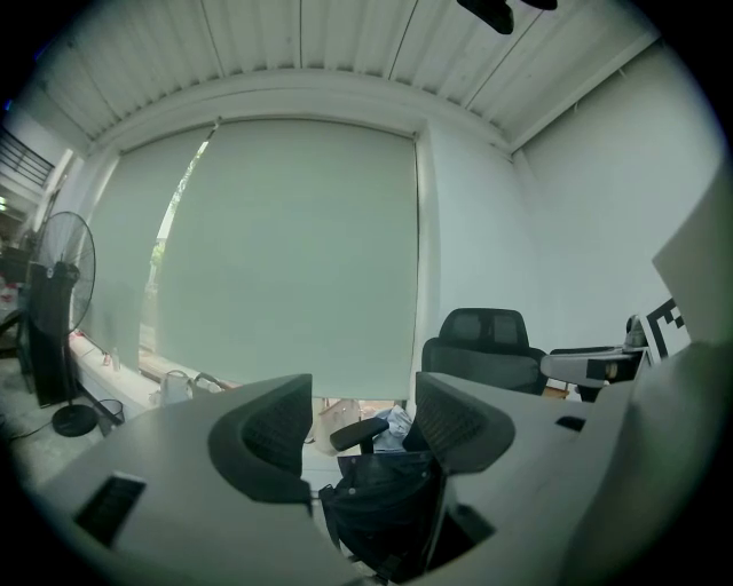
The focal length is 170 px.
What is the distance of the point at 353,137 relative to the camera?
1106 mm

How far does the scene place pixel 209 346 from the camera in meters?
0.782

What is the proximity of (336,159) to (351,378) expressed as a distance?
1.435m

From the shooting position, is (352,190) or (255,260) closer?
(255,260)

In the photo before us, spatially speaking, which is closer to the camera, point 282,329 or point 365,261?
point 282,329

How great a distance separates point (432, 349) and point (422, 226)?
0.783 metres

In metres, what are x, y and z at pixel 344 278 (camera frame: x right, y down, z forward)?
(-0.120, -0.071, 0.969)

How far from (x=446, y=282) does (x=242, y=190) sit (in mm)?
1378

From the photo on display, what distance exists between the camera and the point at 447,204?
92.5 cm

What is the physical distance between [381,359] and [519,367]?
66.9 cm

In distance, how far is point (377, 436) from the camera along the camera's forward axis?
765 mm

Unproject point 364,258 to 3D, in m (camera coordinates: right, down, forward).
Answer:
(-0.004, -0.195, 1.008)

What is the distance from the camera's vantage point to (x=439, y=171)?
958 millimetres

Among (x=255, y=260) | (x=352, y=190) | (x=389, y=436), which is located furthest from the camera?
(x=352, y=190)

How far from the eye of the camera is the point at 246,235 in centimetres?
89.3

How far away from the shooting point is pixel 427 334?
0.893 metres

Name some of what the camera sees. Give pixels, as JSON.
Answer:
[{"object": "bag", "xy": [377, 508]}]

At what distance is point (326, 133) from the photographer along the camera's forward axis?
1068mm
